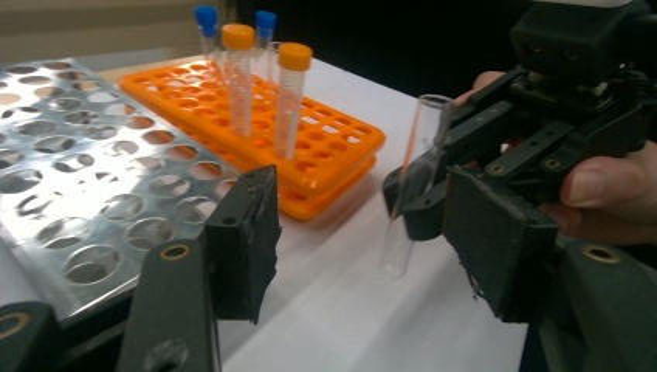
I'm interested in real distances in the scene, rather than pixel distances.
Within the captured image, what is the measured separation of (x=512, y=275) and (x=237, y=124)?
0.766 feet

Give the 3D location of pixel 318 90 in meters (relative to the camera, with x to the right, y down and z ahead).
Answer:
(-0.015, -0.144, 0.509)

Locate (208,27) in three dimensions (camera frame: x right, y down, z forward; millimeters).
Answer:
(-93, -124, 261)

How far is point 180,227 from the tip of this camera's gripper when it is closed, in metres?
0.088

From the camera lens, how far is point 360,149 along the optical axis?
0.287 metres

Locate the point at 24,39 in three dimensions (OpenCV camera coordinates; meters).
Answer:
(-1.090, -0.526, 1.200)

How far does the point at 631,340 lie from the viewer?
0.046 meters

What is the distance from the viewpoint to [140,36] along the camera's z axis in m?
1.487

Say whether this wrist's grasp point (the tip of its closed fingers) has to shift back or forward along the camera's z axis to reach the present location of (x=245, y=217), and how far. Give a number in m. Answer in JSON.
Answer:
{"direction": "back", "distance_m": 0.035}

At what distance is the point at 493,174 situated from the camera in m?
0.154

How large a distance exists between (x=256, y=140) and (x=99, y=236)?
15.2 centimetres

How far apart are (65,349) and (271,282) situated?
16.7 centimetres

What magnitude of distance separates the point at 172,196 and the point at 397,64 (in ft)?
3.720

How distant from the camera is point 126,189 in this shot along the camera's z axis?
16.4 cm

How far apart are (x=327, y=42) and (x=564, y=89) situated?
1281 mm

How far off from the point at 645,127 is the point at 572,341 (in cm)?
15.1

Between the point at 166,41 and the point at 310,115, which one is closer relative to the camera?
the point at 310,115

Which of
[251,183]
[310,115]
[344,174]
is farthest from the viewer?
[310,115]

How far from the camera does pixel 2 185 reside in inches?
6.03

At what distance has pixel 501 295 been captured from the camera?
0.076m

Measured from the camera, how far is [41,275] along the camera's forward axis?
4.82 inches

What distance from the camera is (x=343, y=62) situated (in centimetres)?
131.8

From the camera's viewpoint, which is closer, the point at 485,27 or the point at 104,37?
the point at 485,27

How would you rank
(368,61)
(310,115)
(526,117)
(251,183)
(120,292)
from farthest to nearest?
(368,61) > (310,115) > (526,117) > (120,292) > (251,183)

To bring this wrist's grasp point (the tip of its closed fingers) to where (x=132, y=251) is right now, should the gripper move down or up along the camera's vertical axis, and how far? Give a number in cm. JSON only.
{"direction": "down", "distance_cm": 2.5}

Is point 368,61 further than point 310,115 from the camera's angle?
Yes

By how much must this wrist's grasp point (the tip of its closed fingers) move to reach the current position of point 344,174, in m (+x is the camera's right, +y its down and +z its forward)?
(0.003, -0.011, 0.156)
